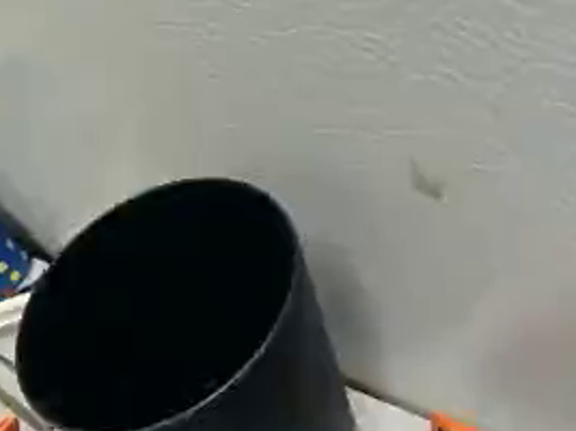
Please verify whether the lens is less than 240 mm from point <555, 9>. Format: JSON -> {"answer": true}
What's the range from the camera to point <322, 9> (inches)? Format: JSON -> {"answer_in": 4.9}
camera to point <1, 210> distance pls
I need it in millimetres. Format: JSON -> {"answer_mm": 435}
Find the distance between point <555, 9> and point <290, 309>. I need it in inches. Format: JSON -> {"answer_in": 2.9}
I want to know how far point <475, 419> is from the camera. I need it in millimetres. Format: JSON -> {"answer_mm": 237}
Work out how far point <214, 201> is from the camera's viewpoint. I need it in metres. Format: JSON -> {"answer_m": 0.167}
